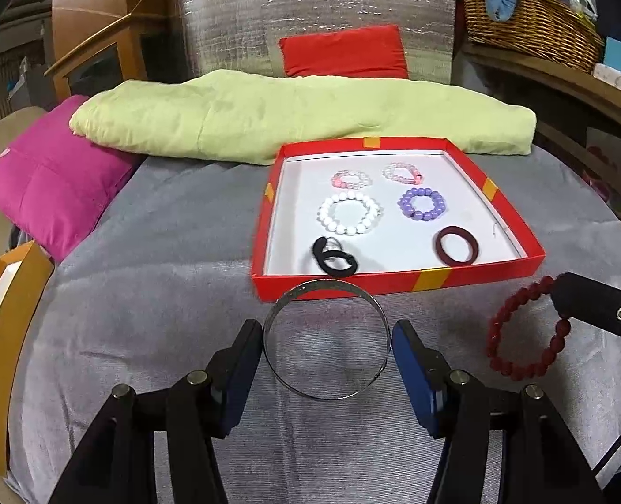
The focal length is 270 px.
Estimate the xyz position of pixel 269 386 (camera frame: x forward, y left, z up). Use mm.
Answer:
(165, 28, -90)

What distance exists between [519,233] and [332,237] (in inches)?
7.85

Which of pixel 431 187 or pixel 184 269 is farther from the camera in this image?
pixel 431 187

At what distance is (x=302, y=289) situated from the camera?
0.146 meters

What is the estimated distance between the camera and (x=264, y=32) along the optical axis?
69.3 cm

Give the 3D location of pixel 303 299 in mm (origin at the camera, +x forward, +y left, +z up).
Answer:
(212, 5, -37)

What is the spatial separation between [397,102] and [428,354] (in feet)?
1.505

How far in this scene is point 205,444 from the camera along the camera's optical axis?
0.050 m

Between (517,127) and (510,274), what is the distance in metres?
0.373

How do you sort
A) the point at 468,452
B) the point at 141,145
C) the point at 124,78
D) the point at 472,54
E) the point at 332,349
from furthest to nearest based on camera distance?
the point at 472,54, the point at 124,78, the point at 141,145, the point at 332,349, the point at 468,452

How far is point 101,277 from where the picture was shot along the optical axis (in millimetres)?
254

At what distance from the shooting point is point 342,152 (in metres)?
0.386

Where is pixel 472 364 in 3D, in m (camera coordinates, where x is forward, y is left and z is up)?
(0.154, -0.113, -0.079)

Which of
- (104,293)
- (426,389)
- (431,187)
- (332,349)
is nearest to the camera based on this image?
(426,389)

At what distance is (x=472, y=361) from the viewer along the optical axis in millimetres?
156

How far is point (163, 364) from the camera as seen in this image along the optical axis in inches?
6.98

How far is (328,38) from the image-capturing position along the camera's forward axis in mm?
680

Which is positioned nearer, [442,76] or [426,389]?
[426,389]

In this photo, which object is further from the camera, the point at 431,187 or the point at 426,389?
the point at 431,187

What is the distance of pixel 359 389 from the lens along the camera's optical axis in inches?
6.20

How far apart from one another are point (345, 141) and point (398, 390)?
340mm

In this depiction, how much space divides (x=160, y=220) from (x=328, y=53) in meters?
0.753

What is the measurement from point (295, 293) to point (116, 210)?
382 millimetres
